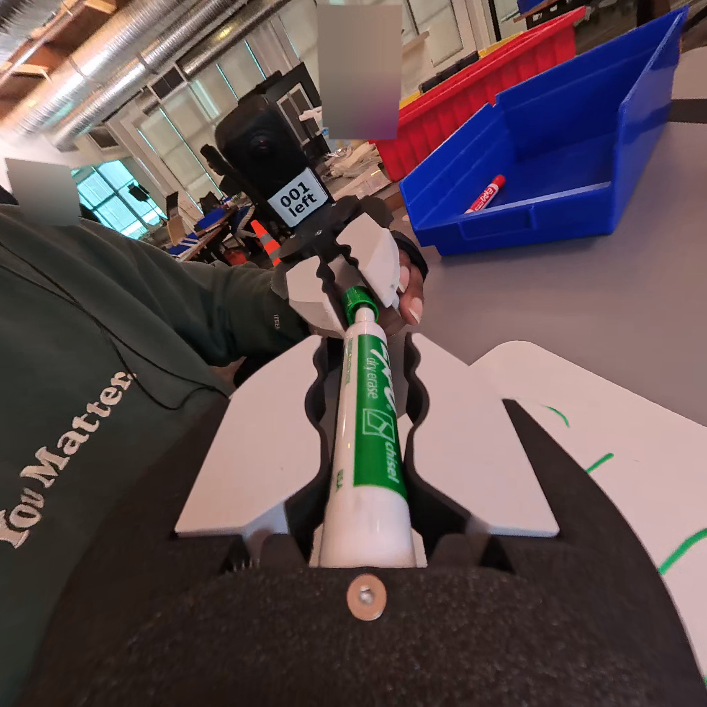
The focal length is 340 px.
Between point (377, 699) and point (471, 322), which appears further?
point (471, 322)

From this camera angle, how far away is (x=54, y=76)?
13.691 ft

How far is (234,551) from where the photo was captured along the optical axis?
2.38 inches

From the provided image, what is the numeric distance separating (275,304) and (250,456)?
0.33m

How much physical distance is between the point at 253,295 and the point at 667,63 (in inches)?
19.24

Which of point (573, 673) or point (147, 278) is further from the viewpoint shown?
point (147, 278)

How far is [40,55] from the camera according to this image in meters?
3.97

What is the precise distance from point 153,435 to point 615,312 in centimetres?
34.8

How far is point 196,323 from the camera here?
39.6cm

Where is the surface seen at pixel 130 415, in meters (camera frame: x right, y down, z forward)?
(-0.162, 0.046, 0.253)

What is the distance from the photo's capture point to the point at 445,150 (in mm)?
437

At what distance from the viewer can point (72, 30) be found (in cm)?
392.4

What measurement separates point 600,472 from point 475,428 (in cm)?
13.0

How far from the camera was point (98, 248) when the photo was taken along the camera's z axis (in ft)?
1.08

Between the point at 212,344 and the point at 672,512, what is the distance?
1.393 ft

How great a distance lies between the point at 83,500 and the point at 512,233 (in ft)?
1.33

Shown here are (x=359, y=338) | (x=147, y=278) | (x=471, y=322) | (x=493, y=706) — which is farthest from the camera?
(x=147, y=278)

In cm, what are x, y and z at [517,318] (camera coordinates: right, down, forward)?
(13.9, -2.9, 27.8)

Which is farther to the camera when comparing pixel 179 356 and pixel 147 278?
pixel 147 278

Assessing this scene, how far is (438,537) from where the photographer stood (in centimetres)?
7.0

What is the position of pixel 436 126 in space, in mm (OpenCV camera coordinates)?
(170, -457, 682)

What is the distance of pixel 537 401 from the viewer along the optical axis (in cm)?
21.0

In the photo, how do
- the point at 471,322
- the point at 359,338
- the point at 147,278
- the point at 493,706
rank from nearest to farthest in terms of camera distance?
the point at 493,706 < the point at 359,338 < the point at 471,322 < the point at 147,278
